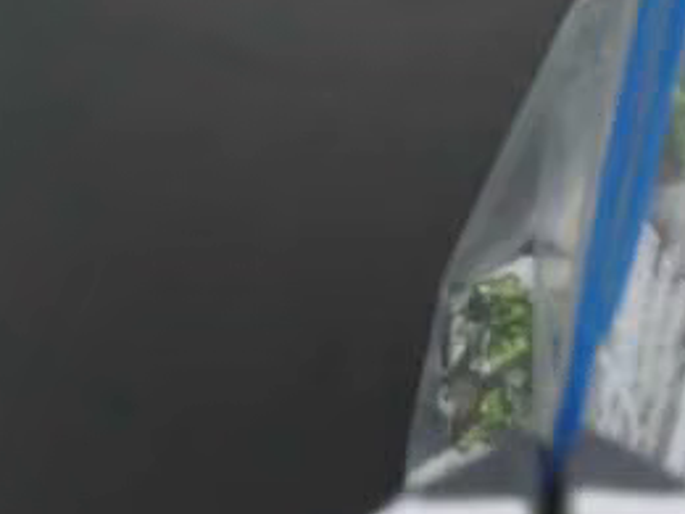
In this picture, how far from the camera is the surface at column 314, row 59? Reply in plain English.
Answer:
The estimated depth of the surface at column 314, row 59 from the camera is 0.387 m.
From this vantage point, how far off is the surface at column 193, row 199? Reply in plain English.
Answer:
The surface at column 193, row 199 has a depth from the camera of 0.358 m.
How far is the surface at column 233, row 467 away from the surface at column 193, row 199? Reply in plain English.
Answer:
In the real scene, the surface at column 233, row 467 and the surface at column 193, row 199 are separated by 0.071 m, point to point.
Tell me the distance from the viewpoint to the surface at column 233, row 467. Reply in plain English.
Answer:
Along the camera's viewing axis, the surface at column 233, row 467 is 0.310 m out.
